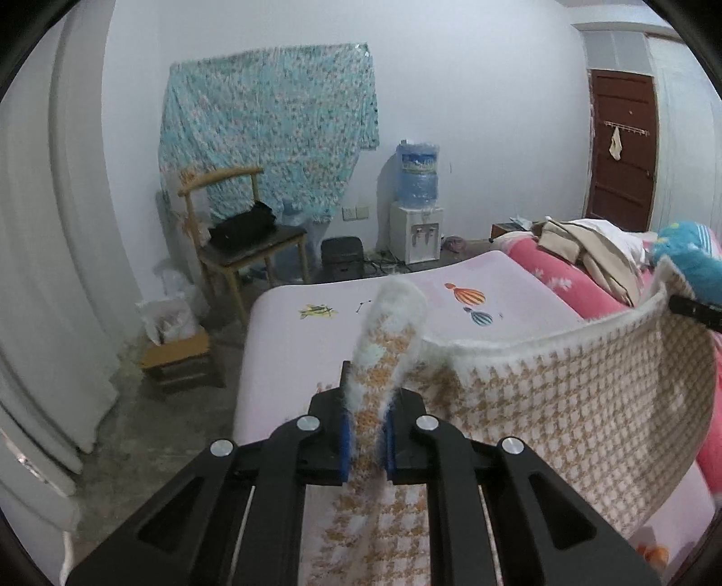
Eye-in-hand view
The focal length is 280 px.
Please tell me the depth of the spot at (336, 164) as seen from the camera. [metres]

The camera is separated from the spot at (336, 164) by 1.524m.

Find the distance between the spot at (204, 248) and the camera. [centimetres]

The z-distance from the camera to the spot at (204, 248) is 106.0cm.

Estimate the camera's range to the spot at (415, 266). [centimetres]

The z-distance from the camera to the spot at (415, 266) is 169.3cm.

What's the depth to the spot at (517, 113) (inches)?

In camera coordinates, the spot at (517, 113) has a depth of 58.6in.

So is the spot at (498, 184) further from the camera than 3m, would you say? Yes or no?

No.

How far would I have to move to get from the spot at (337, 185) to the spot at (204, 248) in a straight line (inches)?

The estimated distance from the spot at (204, 248) to the spot at (337, 185) is 35.4in.

